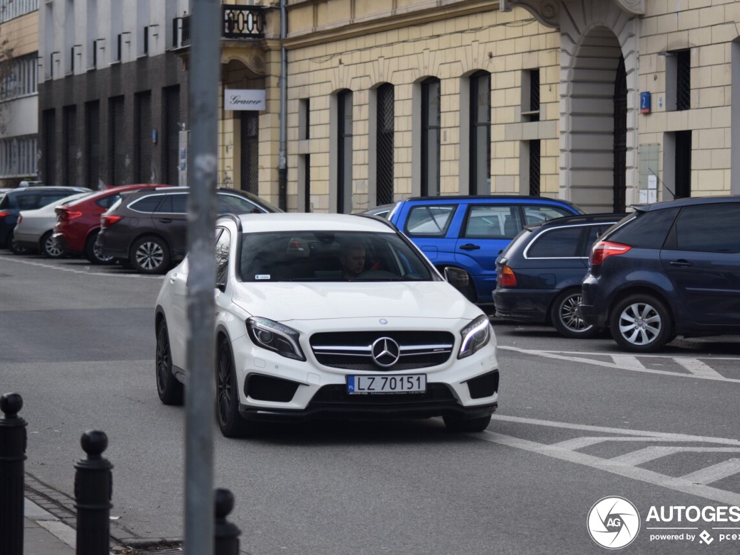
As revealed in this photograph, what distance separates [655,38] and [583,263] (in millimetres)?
10033

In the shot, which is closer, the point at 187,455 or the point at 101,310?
the point at 187,455

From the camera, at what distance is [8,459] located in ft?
18.5

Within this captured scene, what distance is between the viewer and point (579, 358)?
1503cm

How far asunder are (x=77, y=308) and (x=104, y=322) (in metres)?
2.26

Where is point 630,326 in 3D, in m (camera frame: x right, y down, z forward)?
(2.75, 0.52, 15.60)

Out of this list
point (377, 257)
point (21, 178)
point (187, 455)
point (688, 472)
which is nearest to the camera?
point (187, 455)

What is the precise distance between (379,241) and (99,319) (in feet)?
30.1

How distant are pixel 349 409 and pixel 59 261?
25150mm

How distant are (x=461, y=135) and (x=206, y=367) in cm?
2928

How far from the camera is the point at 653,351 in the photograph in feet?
51.3

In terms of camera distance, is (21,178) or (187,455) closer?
(187,455)

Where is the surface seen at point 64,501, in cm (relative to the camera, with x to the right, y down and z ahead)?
(-160, 117, 773)

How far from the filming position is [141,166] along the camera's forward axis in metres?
54.1

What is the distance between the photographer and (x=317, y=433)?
1004cm

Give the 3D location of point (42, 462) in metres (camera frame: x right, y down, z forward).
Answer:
(-1.99, 1.12, 8.99)

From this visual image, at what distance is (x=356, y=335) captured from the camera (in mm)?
9180

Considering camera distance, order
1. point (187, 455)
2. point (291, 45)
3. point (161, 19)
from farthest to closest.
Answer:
point (161, 19), point (291, 45), point (187, 455)

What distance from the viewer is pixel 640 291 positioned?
1552cm

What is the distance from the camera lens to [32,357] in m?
14.8

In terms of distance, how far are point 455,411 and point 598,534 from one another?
8.74 ft

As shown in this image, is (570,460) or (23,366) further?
(23,366)

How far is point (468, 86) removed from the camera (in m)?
32.5
